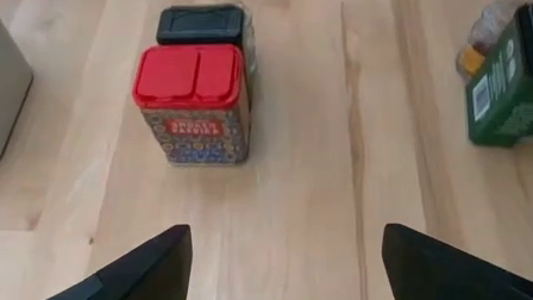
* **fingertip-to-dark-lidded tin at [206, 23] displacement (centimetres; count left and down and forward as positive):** [+3.8, -6.5, +17.4]
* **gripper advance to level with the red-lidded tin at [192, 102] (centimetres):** 13.3
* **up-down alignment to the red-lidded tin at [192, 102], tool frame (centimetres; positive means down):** -1.9
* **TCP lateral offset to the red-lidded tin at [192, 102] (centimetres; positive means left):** +4.4
